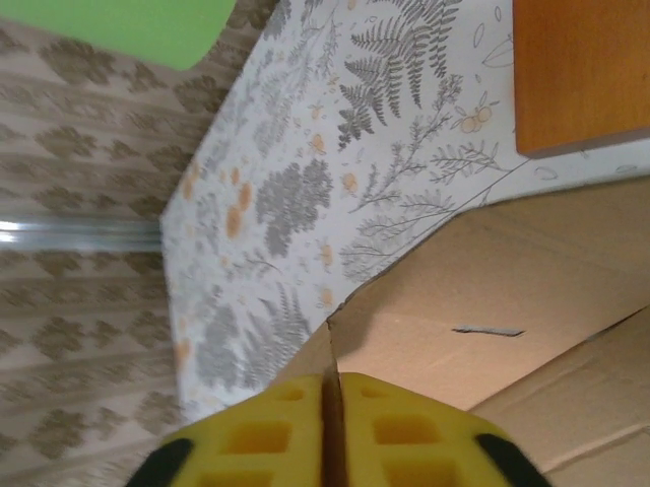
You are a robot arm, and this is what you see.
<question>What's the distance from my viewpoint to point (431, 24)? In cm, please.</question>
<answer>roughly 24.8 centimetres</answer>
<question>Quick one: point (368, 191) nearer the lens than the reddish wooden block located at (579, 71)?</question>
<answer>no</answer>
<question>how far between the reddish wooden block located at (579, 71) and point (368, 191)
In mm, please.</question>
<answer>roughly 151 millimetres</answer>
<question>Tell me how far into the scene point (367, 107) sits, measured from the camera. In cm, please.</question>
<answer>roughly 29.3 centimetres</answer>
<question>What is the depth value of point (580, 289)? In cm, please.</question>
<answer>roughly 16.0 centimetres</answer>
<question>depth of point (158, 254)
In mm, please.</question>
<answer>roughly 776 millimetres</answer>
